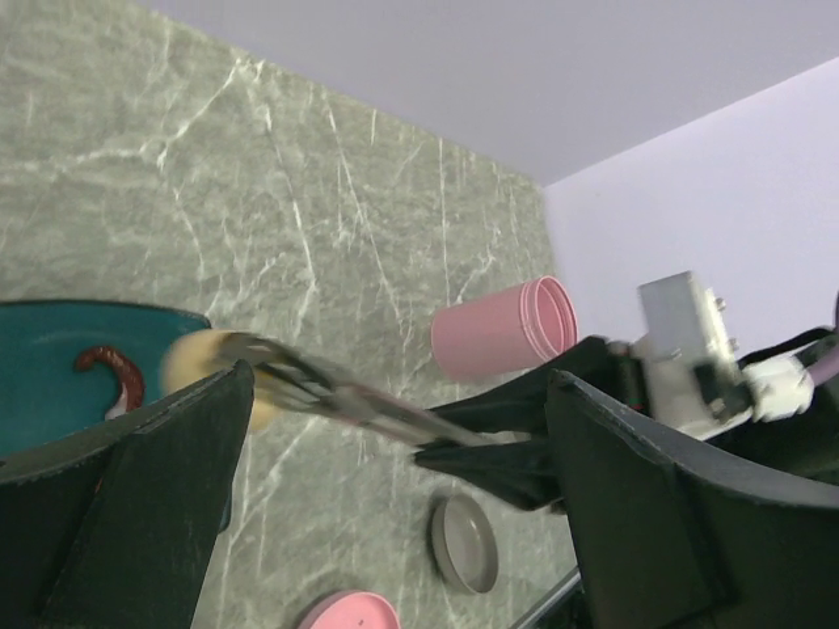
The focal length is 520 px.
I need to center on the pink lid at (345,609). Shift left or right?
left
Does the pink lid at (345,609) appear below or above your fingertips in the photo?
below
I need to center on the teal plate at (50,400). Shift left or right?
left
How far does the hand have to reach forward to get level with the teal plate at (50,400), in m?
0.084
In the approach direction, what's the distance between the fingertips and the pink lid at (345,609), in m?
0.006
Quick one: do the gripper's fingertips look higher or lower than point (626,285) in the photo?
lower
